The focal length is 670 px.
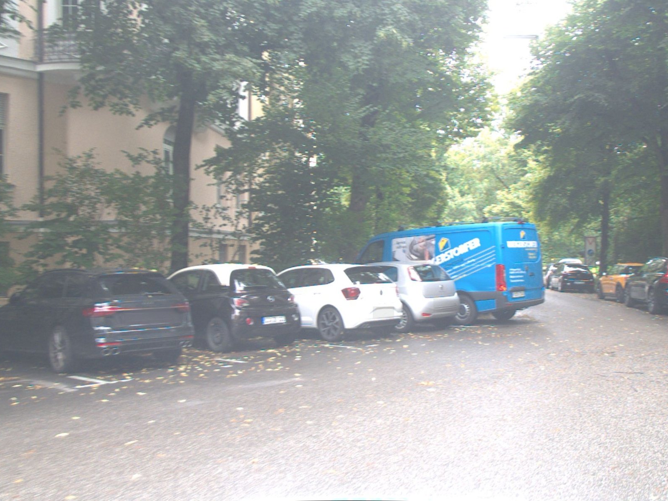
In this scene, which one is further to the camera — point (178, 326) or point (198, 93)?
point (198, 93)

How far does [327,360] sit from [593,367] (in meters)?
3.80

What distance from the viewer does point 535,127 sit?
3017 cm

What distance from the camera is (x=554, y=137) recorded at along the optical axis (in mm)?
29571

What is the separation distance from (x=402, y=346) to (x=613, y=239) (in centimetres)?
2497

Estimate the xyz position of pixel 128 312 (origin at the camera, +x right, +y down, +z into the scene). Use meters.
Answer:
(-2.79, 0.80, 9.22)

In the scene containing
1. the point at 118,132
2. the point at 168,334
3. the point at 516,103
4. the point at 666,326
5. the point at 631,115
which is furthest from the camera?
the point at 516,103

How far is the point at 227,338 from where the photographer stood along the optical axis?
37.2 ft

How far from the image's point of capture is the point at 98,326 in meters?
9.01

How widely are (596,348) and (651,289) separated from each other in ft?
33.1

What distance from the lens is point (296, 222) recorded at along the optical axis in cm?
1772

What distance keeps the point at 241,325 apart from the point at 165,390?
347 cm

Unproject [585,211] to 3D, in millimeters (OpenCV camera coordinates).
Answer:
(15233, -2224, 40577)

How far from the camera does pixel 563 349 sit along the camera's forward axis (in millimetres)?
11366

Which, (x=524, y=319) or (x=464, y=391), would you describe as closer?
(x=464, y=391)

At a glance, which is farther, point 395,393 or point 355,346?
point 355,346

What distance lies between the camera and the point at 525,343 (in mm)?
12258

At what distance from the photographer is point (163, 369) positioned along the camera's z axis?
31.4ft

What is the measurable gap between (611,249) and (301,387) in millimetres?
30519

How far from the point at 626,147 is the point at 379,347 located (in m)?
21.9

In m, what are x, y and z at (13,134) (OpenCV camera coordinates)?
(-8.74, -3.02, 18.58)

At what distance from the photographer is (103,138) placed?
63.7ft

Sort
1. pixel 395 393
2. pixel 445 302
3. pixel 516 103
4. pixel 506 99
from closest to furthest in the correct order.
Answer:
1. pixel 395 393
2. pixel 445 302
3. pixel 516 103
4. pixel 506 99
